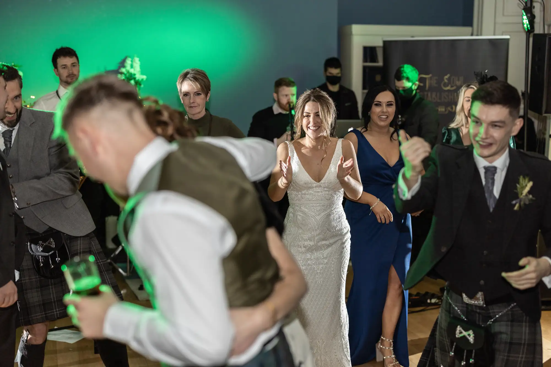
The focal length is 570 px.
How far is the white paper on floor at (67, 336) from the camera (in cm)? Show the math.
Opposite edges: (48, 332), (83, 337)
Physical span ≈ 27.3 cm
Apparent span = sqrt((83 - 48)^2 + (337 - 332)^2) = 35 px
Depth = focal length * physical span / apparent span = 570 * 27.3 / 35 = 444.6 cm
